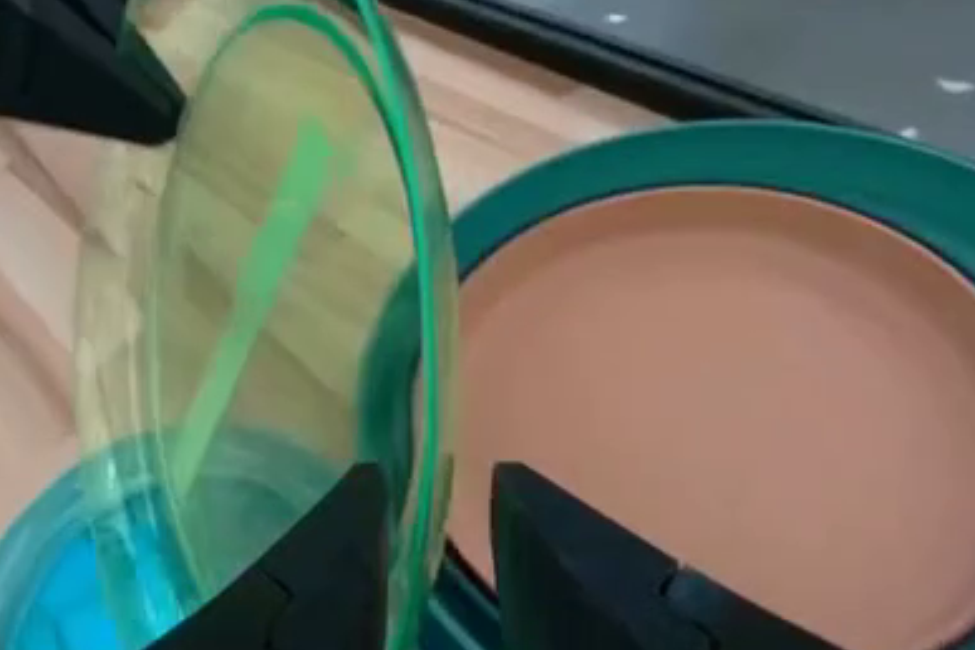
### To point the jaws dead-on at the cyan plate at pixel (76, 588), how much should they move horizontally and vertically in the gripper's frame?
You'd move 5.0 inches to the left and 5.7 inches down.

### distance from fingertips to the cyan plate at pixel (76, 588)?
Distance is 10.1 inches.

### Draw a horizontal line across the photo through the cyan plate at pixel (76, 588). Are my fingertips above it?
Yes.

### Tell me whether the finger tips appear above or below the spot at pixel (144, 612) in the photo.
In the photo, the finger tips are above the spot at pixel (144, 612).

